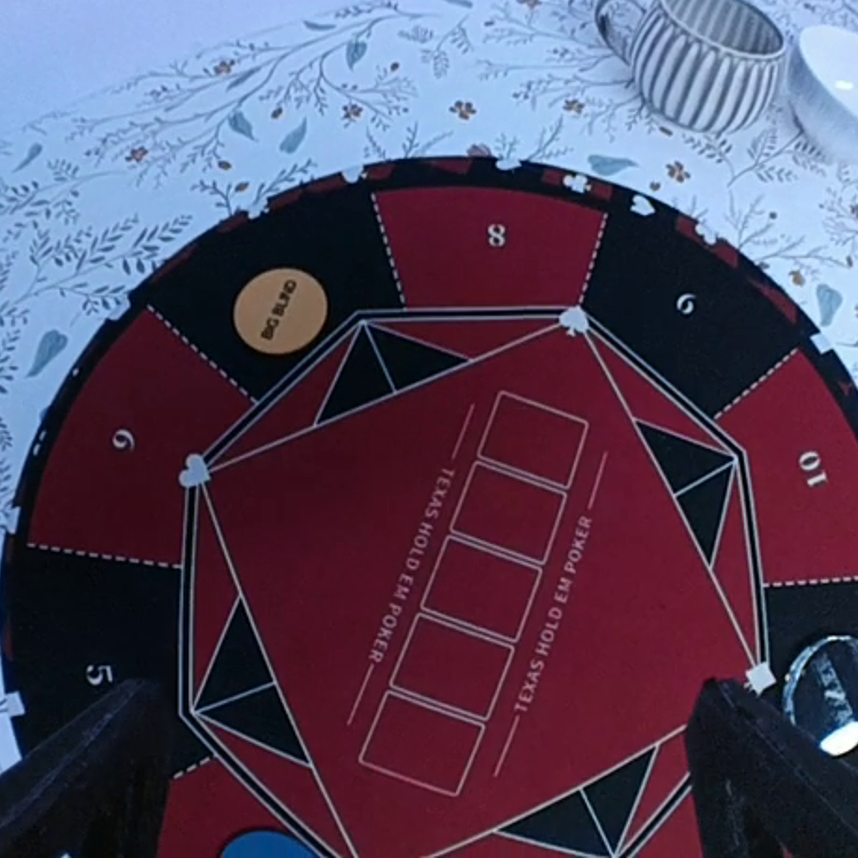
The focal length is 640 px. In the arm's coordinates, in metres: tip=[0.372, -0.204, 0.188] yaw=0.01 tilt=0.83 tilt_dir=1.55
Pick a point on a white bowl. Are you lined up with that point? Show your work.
White bowl: at (851, 120)
Where the gripper would land, going straight down: (416, 675)
Offset right in the image ≈ 0.272 m
Offset up in the image ≈ 0.295 m
Image right, in the arm's axes = (cos(yaw), sin(yaw)) = (cos(0.01), sin(0.01)) = (1.000, 0.010)
Image up, in the arm's axes = (-sin(yaw), cos(yaw)) = (-0.010, 1.000)
Move = offset right * image right + offset up * image up = 0.272 * (1.000, 0.010) + 0.295 * (-0.010, 1.000) = (0.269, 0.298) m
Goal = tip + move = (0.372, -0.204) + (0.269, 0.298) = (0.641, 0.094) m
Length of the move = sqrt(0.269^2 + 0.298^2) = 0.401 m
Lined up (within 0.02 m)? 0.401 >= 0.02, so no
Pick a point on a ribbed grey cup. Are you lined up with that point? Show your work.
Ribbed grey cup: at (705, 53)
Where the gripper would land, going straight down: (416, 675)
Offset right in the image ≈ 0.166 m
Offset up in the image ≈ 0.318 m
Image right, in the arm's axes = (cos(yaw), sin(yaw)) = (cos(0.01), sin(0.01)) = (1.000, 0.010)
Image up, in the arm's axes = (-sin(yaw), cos(yaw)) = (-0.010, 1.000)
Move = offset right * image right + offset up * image up = 0.166 * (1.000, 0.010) + 0.318 * (-0.010, 1.000) = (0.163, 0.320) m
Goal = tip + move = (0.372, -0.204) + (0.163, 0.320) = (0.535, 0.116) m
Length of the move = sqrt(0.163^2 + 0.320^2) = 0.359 m
Lined up (within 0.02 m)? 0.359 >= 0.02, so no
